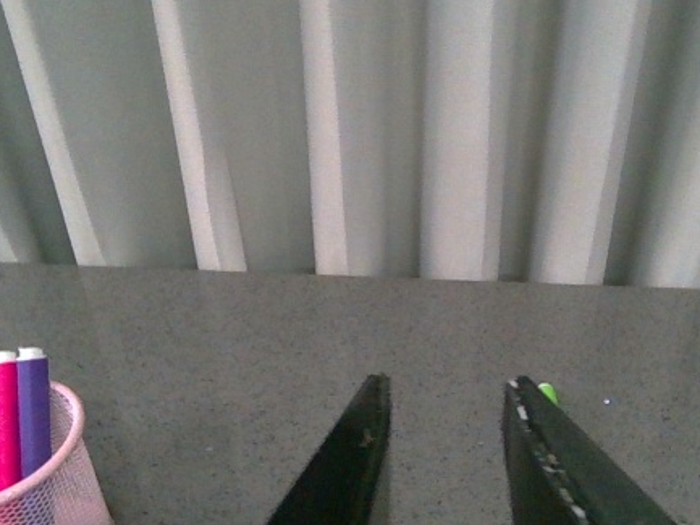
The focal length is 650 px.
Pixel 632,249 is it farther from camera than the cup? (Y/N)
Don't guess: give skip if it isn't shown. Y
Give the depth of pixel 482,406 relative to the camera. ~482 millimeters
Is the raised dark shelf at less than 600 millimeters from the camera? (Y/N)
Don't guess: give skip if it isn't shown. skip
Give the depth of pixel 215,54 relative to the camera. ~558 millimeters
